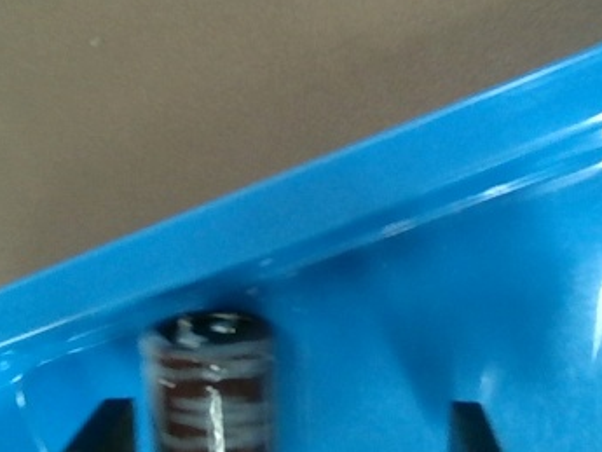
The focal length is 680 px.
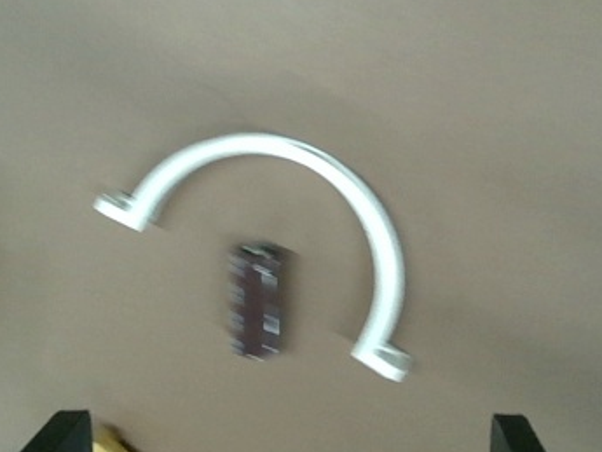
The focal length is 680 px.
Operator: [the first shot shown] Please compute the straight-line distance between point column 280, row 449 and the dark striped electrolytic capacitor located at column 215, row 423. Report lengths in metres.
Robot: They're about 0.031 m apart.
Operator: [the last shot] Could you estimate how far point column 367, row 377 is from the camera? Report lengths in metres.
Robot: The depth is 0.412 m.
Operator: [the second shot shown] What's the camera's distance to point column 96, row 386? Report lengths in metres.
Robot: Maybe 0.456 m.
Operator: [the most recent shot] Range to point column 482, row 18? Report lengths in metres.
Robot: That's 0.349 m.
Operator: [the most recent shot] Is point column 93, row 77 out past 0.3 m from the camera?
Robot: yes
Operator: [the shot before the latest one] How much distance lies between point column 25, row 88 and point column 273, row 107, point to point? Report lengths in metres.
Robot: Approximately 0.067 m.
